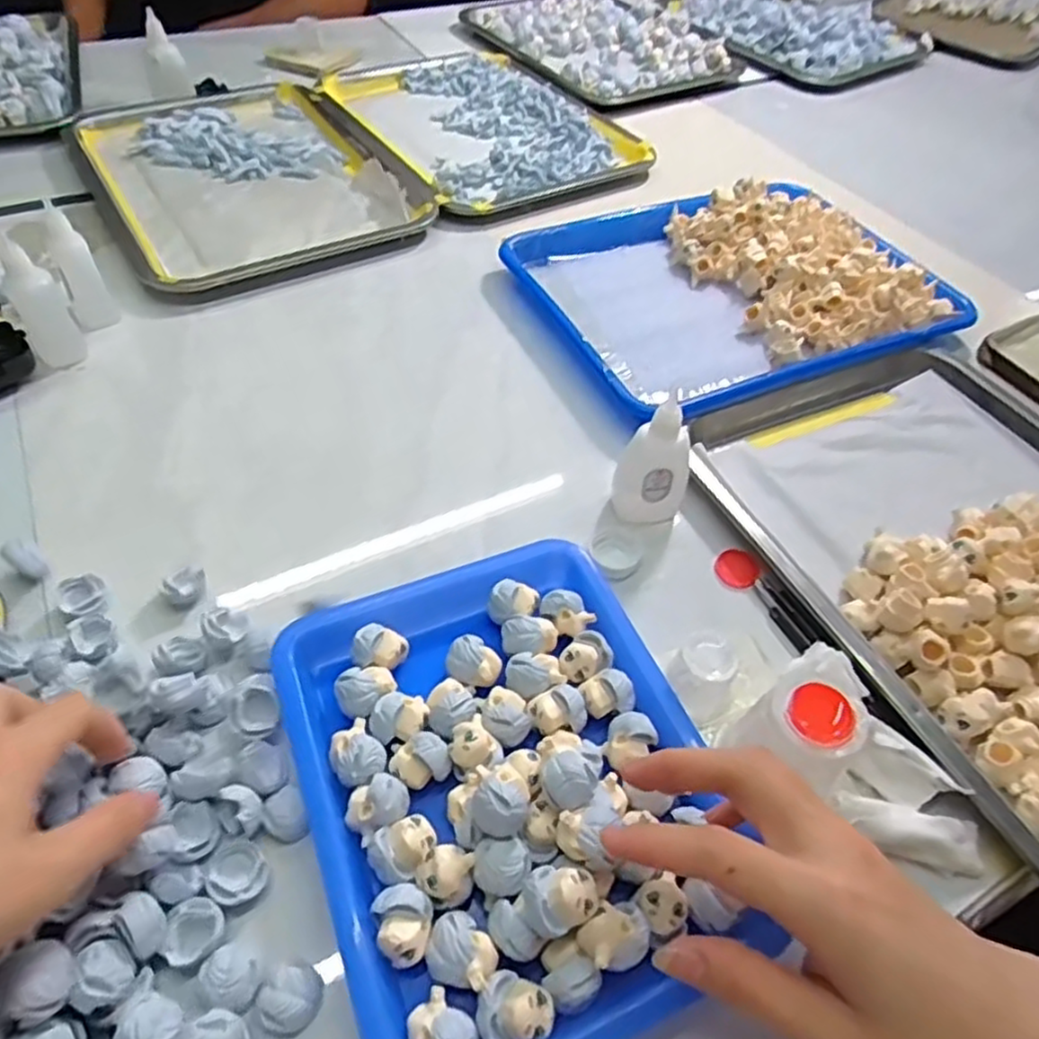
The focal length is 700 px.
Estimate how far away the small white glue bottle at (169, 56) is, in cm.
74.2
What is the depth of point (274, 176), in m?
0.676
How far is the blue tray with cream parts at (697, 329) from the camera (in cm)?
57.8
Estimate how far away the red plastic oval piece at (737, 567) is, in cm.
41.9
